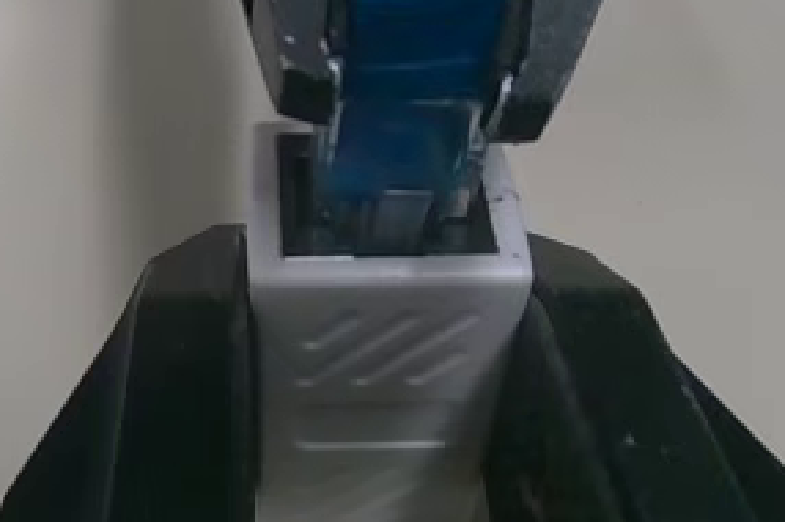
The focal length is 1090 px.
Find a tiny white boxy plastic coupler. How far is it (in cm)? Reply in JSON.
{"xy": [385, 372], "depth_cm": 8.1}
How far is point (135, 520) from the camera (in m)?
0.063
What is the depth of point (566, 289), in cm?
7.7
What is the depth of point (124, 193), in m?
0.118
